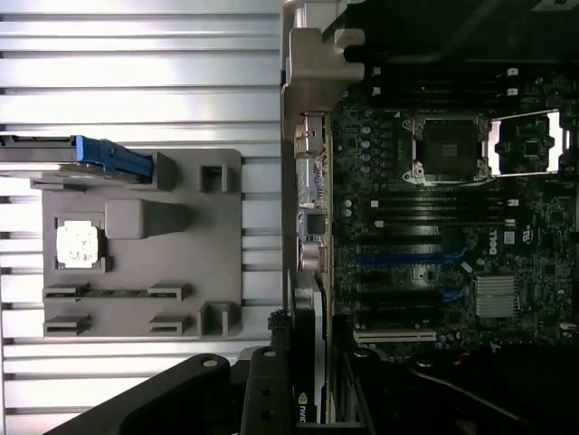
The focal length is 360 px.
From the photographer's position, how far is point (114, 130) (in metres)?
0.394

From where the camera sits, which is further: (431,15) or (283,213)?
(283,213)

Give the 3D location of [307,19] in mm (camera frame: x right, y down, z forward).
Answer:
(12, -132, 231)

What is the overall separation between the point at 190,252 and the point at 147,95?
7.09 inches

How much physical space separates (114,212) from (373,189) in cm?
25.1

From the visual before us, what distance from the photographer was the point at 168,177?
1.257 feet

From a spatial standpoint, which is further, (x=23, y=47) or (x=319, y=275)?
(x=23, y=47)

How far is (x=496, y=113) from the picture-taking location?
1.245ft

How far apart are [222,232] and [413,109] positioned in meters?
0.246

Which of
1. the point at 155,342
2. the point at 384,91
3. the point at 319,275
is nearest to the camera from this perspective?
the point at 319,275

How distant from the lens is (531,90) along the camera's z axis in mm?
382

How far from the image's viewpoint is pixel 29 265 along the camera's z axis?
15.60 inches

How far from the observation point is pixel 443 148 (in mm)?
379

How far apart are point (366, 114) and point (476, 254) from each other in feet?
0.631

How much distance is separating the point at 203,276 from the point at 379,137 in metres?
0.244

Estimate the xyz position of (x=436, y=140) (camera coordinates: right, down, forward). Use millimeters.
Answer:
(158, -86, 379)

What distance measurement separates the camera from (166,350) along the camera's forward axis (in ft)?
1.316

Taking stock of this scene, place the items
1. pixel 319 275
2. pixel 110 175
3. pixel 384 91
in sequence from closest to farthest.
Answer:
pixel 319 275 < pixel 110 175 < pixel 384 91

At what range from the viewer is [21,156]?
0.788ft

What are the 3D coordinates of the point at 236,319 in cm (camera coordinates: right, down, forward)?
(-5.8, 10.9, 39.8)

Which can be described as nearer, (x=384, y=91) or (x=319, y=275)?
(x=319, y=275)

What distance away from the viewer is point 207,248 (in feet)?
1.294

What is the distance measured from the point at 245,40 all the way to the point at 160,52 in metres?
0.095
